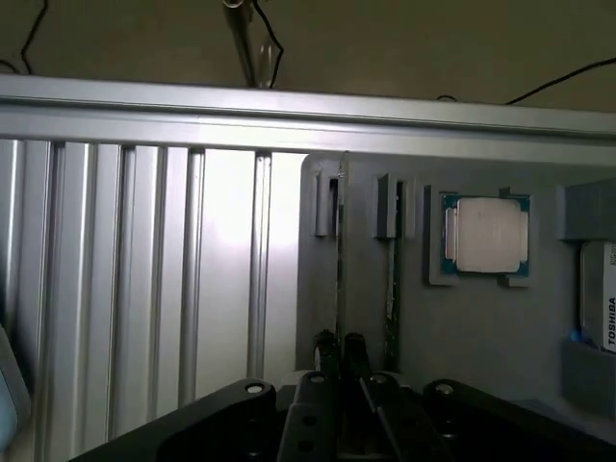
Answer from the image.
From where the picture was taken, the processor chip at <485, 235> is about 20.6 centimeters away.
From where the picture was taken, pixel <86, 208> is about 21.7 centimeters away.
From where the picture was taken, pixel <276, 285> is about 22.2 centimeters away.
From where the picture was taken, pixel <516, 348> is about 21.9 centimeters away.
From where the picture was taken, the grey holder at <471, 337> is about 21.7 centimeters away.
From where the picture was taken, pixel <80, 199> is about 21.6 centimeters away.
